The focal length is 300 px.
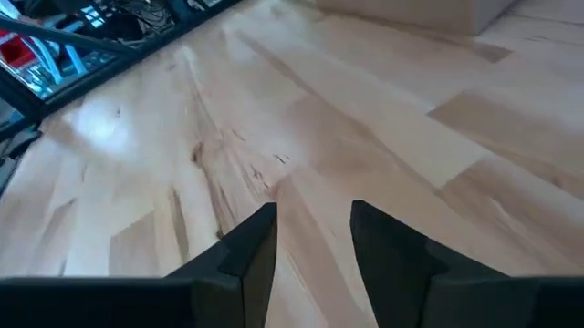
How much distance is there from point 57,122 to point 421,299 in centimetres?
68.5

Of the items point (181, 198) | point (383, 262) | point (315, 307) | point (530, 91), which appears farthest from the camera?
point (181, 198)

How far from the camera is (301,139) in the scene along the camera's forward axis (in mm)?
246

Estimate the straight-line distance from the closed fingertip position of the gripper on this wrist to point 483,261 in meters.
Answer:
0.087

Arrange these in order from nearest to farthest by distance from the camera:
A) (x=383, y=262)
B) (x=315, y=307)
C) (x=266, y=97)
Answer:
(x=383, y=262) < (x=315, y=307) < (x=266, y=97)

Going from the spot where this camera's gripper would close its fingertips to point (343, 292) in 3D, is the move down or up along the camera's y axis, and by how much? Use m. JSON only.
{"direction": "down", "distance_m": 0.046}

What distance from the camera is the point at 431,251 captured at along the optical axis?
0.067m

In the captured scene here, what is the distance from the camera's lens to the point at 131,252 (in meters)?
0.228

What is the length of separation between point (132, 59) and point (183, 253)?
560mm

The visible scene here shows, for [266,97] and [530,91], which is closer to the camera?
[530,91]

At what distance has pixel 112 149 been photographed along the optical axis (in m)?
0.372

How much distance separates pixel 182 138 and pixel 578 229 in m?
0.319

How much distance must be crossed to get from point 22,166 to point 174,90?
0.271 m

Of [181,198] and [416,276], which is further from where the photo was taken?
[181,198]

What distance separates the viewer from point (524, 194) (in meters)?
0.149

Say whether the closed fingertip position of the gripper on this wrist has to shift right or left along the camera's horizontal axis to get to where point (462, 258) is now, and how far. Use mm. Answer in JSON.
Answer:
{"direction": "right", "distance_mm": 27}

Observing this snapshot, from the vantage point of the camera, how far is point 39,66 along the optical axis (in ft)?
1.858

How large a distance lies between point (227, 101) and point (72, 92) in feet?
1.525

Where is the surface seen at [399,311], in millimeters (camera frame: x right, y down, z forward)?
(27, 36, 73)

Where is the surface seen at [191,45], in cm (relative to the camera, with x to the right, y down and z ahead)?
(-18.8, -22.8, 55.8)

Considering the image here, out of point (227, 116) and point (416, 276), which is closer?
point (416, 276)

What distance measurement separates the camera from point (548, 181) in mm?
149

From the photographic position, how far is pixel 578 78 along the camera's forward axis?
0.606 ft

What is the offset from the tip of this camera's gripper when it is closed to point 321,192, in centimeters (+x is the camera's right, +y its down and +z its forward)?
(1.0, 0.0, 9.0)

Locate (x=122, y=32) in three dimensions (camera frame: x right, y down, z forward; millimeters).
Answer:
(-342, -271, 596)

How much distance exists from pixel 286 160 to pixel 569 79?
19.5 cm

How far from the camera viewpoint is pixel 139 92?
0.486m
